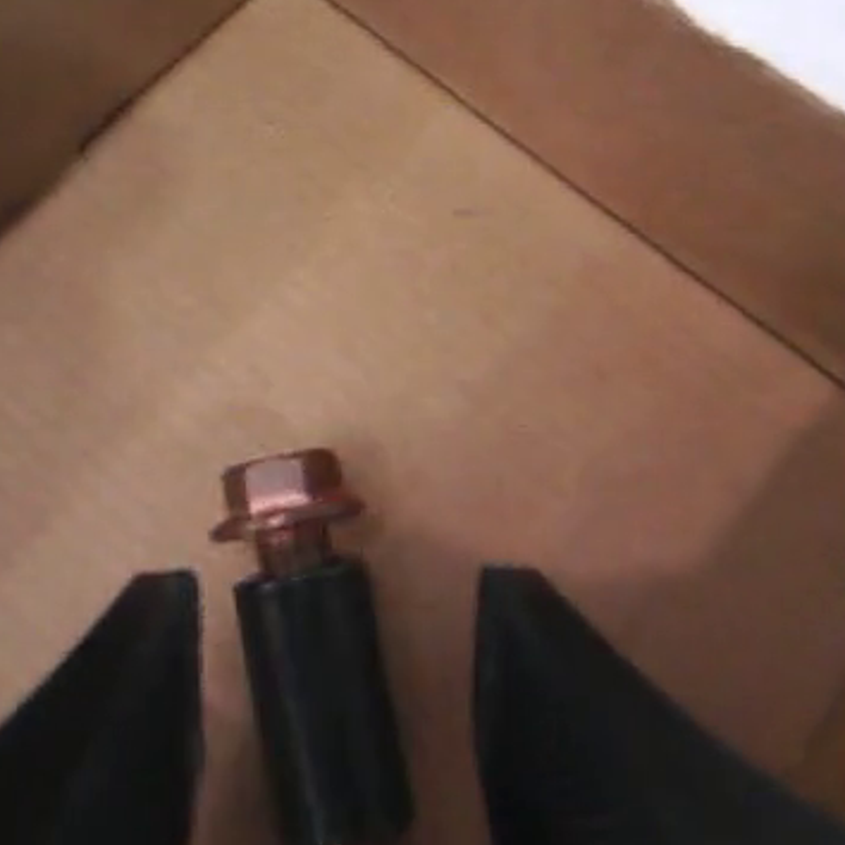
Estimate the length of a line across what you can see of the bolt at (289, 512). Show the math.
Actual size ≈ 2.1 cm
Endpoints: (214, 528), (356, 498)
Size in pixels = sqrt((356 - 214)^2 + (528 - 498)^2) = 145 px
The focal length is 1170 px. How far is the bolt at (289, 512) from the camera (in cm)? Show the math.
Distance = focal length * actual size / size in pixels = 1170 * 2.1 / 145 = 16.9 cm
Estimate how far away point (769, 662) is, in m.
0.18
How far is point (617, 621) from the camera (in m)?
0.18
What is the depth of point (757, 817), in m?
0.07
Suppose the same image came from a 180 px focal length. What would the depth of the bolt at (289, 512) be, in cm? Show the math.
Distance = focal length * actual size / size in pixels = 180 * 2.1 / 145 = 2.6 cm
